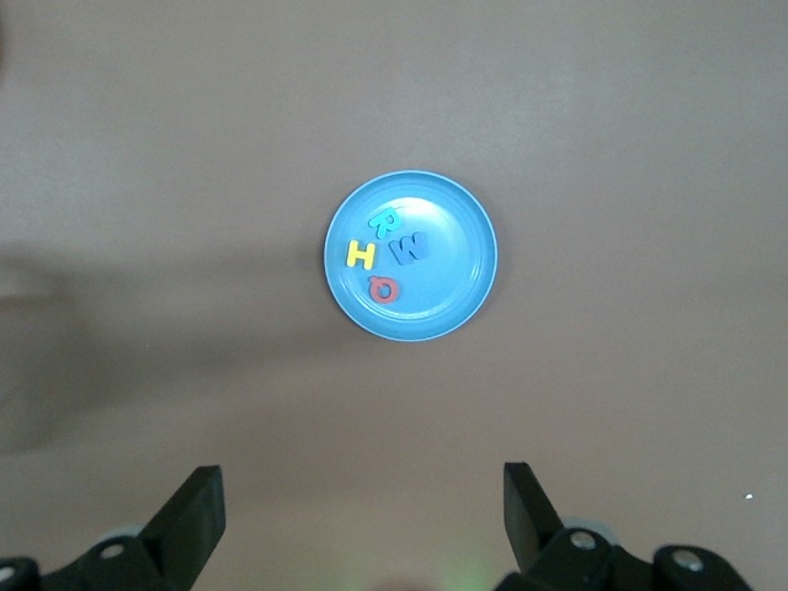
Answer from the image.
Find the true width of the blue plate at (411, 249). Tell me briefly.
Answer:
The width across the blue plate at (411, 249) works out to 20 centimetres.
